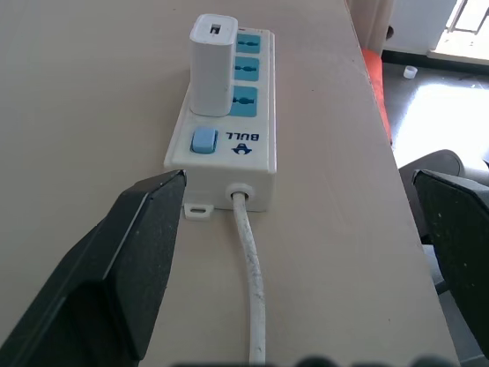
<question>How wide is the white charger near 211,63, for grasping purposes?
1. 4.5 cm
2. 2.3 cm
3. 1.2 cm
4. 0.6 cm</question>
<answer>2</answer>
